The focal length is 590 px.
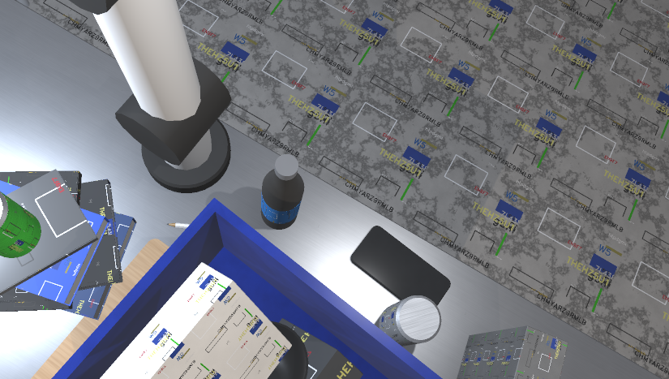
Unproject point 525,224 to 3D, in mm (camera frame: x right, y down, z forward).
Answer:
(578, 106, 1779)

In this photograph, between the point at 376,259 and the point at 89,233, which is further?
the point at 376,259

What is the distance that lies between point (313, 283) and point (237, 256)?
0.236 m

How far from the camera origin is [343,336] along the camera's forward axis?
0.858 meters

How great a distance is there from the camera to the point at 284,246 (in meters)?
0.948

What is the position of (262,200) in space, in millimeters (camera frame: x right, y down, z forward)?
(-107, 16, 866)

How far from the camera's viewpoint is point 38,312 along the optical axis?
87.0cm

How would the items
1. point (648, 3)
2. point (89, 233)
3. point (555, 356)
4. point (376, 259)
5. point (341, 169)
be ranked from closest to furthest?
1. point (555, 356)
2. point (89, 233)
3. point (376, 259)
4. point (341, 169)
5. point (648, 3)

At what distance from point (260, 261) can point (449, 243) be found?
1.026 metres

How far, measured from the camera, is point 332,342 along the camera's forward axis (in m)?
0.908

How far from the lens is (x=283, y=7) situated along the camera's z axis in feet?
6.203

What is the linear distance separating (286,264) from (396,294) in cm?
28.4

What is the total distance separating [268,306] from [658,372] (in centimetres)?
134.9

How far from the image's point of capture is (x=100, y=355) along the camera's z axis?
710 mm

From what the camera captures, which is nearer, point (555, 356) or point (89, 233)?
point (555, 356)

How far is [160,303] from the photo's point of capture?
810 millimetres

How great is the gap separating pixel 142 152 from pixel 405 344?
50.4cm

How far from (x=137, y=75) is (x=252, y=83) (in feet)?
3.832

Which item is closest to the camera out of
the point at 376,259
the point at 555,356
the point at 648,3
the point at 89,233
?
the point at 555,356

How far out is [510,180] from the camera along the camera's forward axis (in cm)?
181.6

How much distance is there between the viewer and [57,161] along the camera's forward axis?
940 mm

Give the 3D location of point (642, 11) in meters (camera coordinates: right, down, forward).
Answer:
(1.092, -0.629, 2.078)
